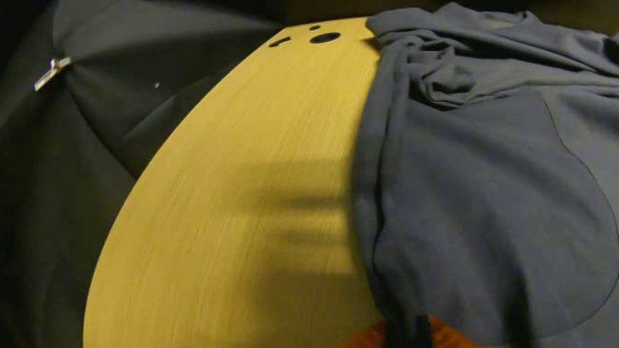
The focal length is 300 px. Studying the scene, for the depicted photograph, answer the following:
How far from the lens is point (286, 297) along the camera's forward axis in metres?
0.158

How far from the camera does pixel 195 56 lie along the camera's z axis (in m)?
0.598

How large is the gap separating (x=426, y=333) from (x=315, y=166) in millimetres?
160

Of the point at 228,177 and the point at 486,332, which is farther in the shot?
the point at 228,177

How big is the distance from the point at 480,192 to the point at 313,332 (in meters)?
0.138

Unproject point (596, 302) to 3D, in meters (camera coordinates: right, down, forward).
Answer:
(0.145, 0.078, 0.082)

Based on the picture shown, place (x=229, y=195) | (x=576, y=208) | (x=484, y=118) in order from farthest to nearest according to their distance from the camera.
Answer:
(x=229, y=195) → (x=484, y=118) → (x=576, y=208)

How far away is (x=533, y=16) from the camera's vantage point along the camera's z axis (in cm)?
34.3

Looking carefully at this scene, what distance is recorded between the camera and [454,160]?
0.180 m

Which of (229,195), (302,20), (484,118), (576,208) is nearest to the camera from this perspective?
(576,208)

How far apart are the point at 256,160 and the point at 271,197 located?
0.177ft

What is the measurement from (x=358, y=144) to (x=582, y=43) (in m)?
0.337

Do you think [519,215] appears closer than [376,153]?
Yes

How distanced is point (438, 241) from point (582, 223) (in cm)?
9.6

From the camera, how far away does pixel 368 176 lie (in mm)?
188

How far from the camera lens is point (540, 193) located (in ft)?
0.460

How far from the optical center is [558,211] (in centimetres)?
12.8

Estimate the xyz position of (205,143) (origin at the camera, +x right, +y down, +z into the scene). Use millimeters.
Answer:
(-120, -40, 317)

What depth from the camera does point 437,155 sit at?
18.9cm

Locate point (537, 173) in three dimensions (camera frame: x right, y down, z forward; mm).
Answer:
(147, -4, 149)

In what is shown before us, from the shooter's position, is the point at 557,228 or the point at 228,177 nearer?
the point at 557,228

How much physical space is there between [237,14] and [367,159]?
1.909 ft

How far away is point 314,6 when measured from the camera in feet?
1.735
